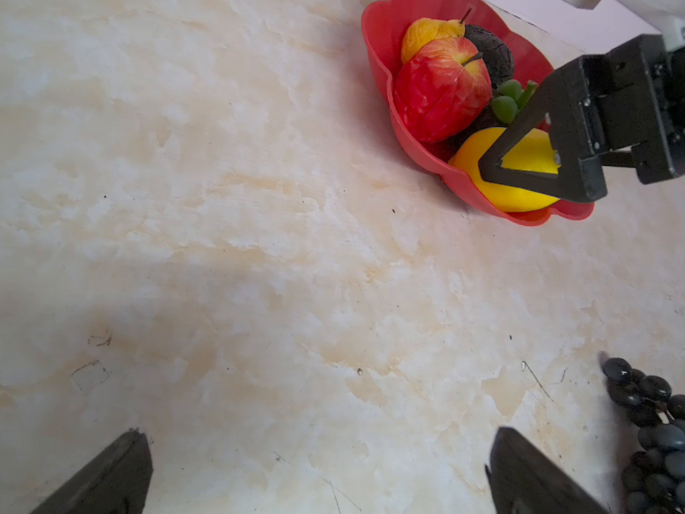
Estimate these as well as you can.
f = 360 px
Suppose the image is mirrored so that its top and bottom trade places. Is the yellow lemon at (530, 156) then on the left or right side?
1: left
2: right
2: right
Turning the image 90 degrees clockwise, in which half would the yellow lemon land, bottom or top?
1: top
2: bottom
2: bottom
